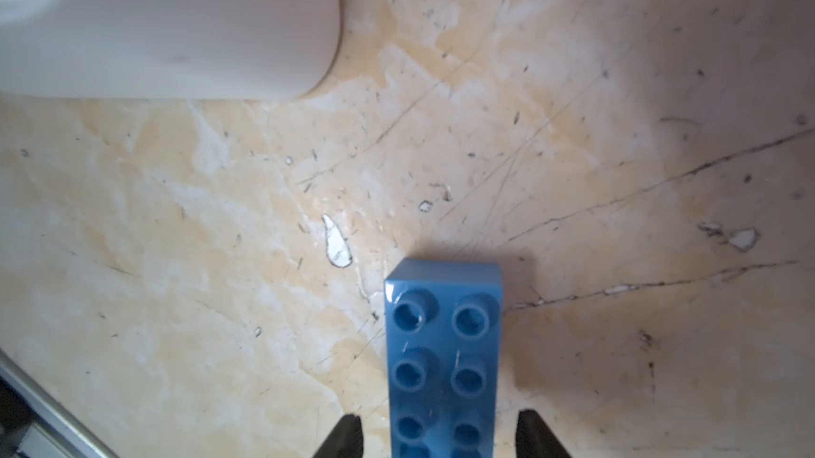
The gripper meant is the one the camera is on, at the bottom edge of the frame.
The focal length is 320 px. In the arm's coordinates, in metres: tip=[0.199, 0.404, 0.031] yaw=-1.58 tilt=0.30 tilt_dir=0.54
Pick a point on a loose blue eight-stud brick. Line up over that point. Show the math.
Loose blue eight-stud brick: pixel (442, 375)
Going straight down, the gripper lands at: (436, 442)
Error right in the image ≈ 0.002 m
Error up in the image ≈ 0.022 m
Image right, in the arm's axes = (cos(yaw), sin(yaw)) = (cos(-1.58), sin(-1.58)) = (-0.009, -1.000)
Image up, in the arm's axes = (-sin(yaw), cos(yaw)) = (1.000, -0.009)
Move = error right × image right + error up × image up = 0.002 × (-0.009, -1.000) + 0.022 × (1.000, -0.009) = (0.022, -0.002) m
Target = tip + move = (0.199, 0.404) + (0.022, -0.002) = (0.221, 0.402) m
Distance to move = √(0.022² + (-0.002)²) = 0.022 m
Lined up before moving (within 0.02 m)? 0.022 ≥ 0.02, so no
